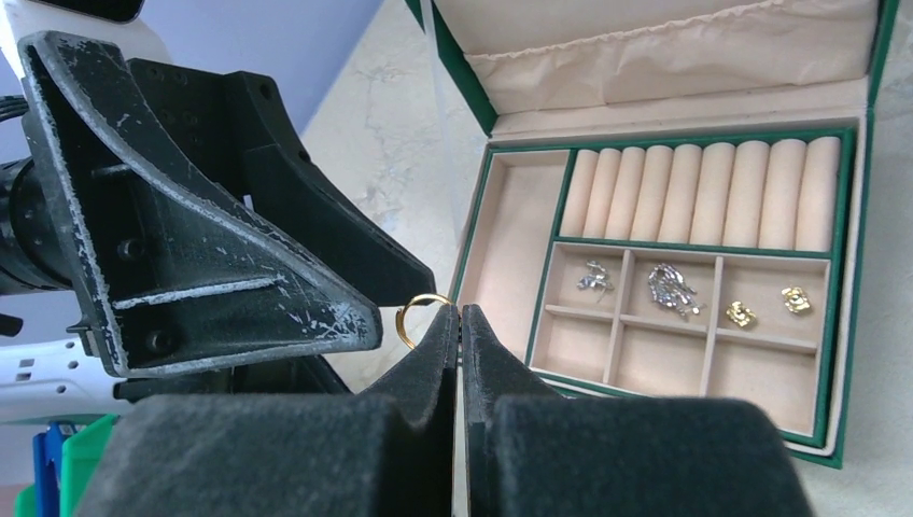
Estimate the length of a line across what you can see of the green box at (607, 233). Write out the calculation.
Actual size ≈ 22.3 cm
Endpoints: (465, 233), (864, 233)
Size in pixels = 864 - 465 = 399 px
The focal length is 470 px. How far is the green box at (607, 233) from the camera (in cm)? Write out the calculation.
Distance = focal length * actual size / size in pixels = 470 * 22.3 / 399 = 26.3 cm
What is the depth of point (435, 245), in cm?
43.3
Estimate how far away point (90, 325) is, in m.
0.14
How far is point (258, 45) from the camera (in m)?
0.58
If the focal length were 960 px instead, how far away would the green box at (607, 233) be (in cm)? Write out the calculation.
Distance = focal length * actual size / size in pixels = 960 * 22.3 / 399 = 53.7 cm
